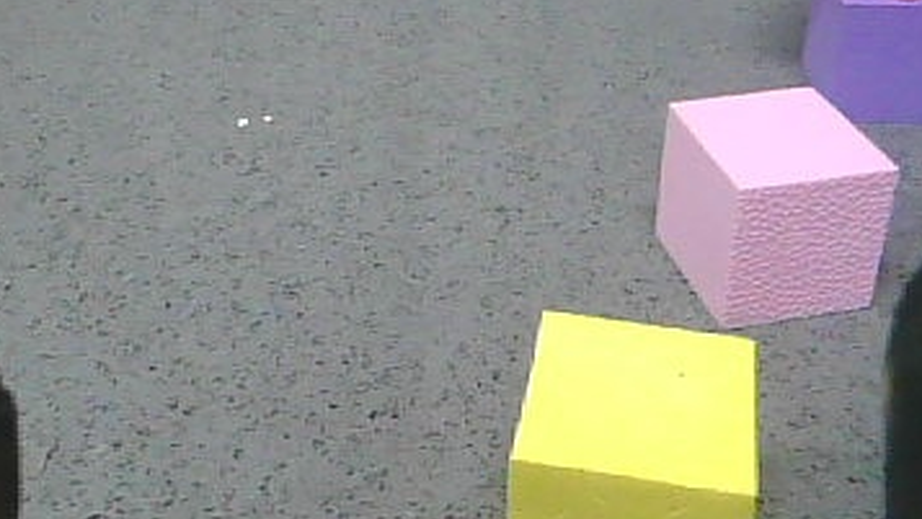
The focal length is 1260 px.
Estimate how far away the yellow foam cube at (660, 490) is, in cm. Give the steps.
Physical size ≈ 5.9 cm
Opposite edges: (509, 465), (754, 506)
Apparent size = √((754 − 509)² + (506 − 465)²) = 248 px
Distance = focal length × physical size ÷ apparent size = 1260 × 5.9 ÷ 248 = 30.0 cm
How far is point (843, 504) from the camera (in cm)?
38.2
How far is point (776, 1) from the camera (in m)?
0.708
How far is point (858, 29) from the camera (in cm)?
56.2
